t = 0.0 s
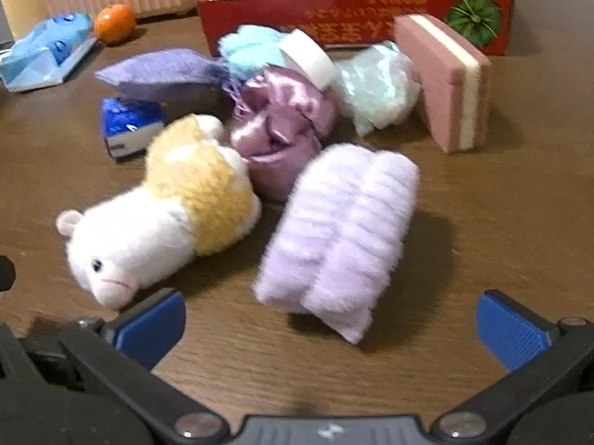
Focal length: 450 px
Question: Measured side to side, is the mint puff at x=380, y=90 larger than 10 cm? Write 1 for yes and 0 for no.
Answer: 0

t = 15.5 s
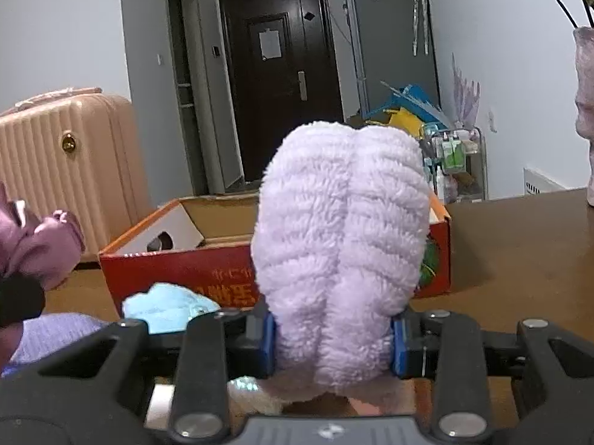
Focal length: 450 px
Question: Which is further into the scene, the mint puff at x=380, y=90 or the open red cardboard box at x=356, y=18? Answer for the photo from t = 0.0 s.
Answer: the open red cardboard box

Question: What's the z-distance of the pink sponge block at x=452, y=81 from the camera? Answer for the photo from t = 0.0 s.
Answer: roughly 28.1 cm

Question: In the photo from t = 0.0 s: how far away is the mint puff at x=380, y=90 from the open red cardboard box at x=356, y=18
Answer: roughly 15.9 cm

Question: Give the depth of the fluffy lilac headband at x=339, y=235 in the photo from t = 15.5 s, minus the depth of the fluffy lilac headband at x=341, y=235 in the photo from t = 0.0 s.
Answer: -8.0 cm

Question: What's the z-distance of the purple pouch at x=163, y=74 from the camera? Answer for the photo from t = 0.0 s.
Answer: roughly 33.1 cm

